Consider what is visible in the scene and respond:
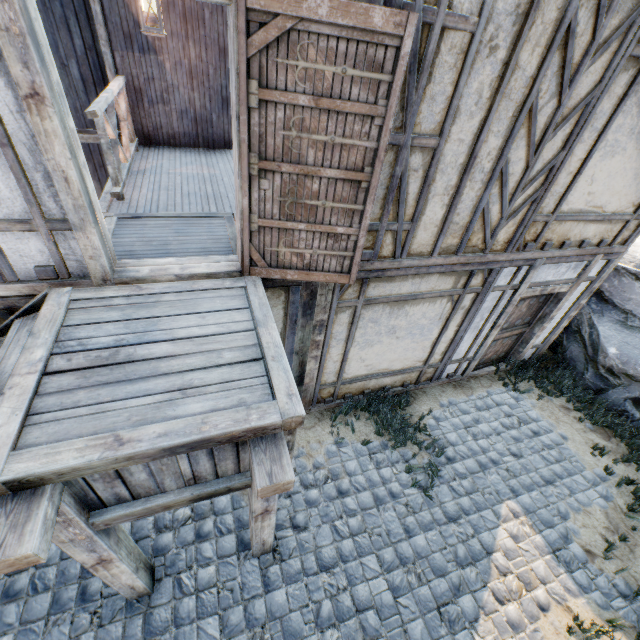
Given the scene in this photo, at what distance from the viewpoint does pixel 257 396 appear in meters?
2.32

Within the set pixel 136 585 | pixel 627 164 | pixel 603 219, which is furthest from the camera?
pixel 603 219

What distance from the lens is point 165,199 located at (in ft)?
16.0

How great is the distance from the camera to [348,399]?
5.92 metres

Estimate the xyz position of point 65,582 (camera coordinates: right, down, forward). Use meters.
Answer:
(-2.92, 3.01, 3.67)

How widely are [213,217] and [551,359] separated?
8131 millimetres

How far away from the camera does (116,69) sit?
6.24m

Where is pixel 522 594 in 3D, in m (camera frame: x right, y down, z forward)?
(2.62, 3.55, 4.14)

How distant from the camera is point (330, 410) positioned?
19.3ft

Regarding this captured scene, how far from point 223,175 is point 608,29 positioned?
17.9ft

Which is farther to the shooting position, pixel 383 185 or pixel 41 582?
pixel 41 582

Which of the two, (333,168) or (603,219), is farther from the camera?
(603,219)

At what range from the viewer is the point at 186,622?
3.55 m

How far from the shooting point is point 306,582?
3951 millimetres

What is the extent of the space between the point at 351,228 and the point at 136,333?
2.14 m

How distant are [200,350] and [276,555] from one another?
3.20m

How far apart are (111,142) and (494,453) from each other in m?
7.90

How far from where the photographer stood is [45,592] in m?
3.59

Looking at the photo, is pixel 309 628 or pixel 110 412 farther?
pixel 309 628

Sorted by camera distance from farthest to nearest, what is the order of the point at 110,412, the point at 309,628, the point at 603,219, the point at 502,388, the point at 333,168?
the point at 502,388, the point at 603,219, the point at 309,628, the point at 333,168, the point at 110,412

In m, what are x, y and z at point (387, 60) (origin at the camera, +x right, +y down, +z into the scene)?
(0.49, -1.87, 2.30)

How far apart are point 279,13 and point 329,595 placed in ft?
18.6

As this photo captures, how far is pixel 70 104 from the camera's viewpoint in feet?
20.9
